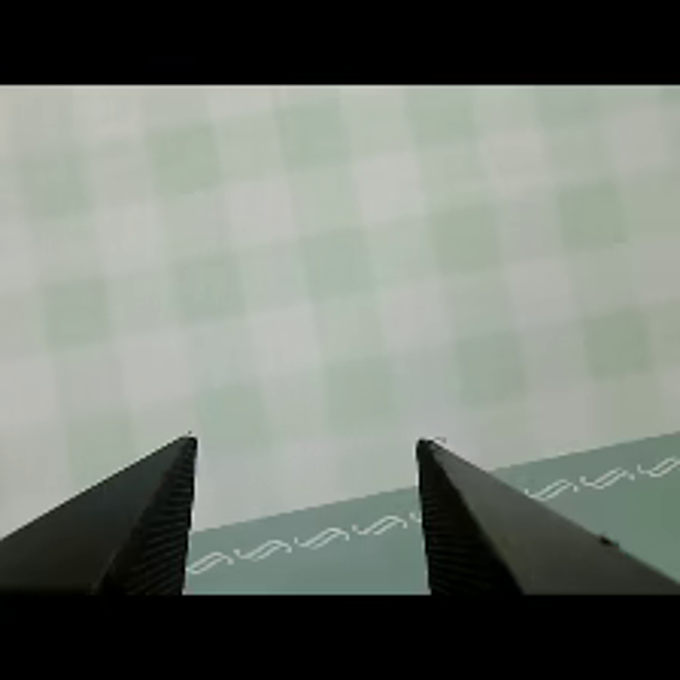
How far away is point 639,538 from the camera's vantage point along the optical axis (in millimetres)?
433

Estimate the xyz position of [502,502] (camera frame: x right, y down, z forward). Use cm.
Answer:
(2.3, 1.9, 9.3)

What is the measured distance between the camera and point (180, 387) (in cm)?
43.1

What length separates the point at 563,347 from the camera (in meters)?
0.439

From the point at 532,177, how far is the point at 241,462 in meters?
0.246

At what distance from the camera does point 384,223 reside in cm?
43.9

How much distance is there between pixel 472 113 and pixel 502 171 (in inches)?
1.57

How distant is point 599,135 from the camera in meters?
0.445

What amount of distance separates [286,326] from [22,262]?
161 millimetres

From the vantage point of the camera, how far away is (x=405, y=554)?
427 millimetres

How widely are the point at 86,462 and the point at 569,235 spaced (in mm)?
319

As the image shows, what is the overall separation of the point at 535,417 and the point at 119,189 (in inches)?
11.15

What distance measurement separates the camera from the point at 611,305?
0.441m

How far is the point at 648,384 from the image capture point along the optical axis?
17.31 inches

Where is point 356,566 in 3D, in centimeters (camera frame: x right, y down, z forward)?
(2.3, 12.6, 42.7)

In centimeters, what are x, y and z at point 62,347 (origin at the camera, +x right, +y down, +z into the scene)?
(-15.0, -0.3, 43.0)

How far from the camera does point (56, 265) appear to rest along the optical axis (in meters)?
0.432

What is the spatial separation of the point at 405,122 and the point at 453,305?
0.114 meters
